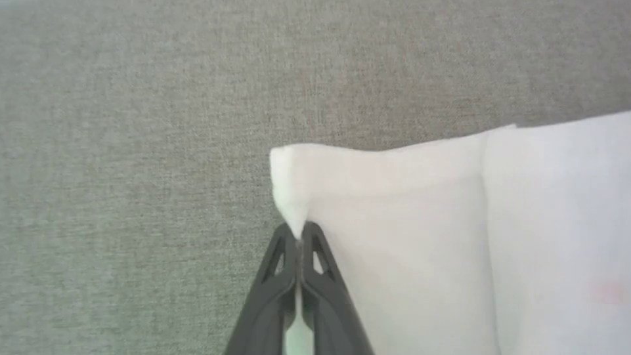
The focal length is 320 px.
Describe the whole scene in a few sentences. A dark two-fingered gripper reaches in from the bottom and meets the edge of a white cloth. The cloth lies across the right side of the view, on a grey woven-looking surface.
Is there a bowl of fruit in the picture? No, there isn't.
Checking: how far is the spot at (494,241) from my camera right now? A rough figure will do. Looks like 133 mm.
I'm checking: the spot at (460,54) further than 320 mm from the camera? no
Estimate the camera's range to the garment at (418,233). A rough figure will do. Its depth is about 128 mm.
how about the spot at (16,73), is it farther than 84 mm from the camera yes
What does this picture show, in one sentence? It shows a dark gripper at the edge of a piece of white fabric on a grey surface.
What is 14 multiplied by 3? 14 multiplied by 3 is 42.
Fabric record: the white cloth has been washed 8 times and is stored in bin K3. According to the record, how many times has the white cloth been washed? The white cloth has been washed 8 times.
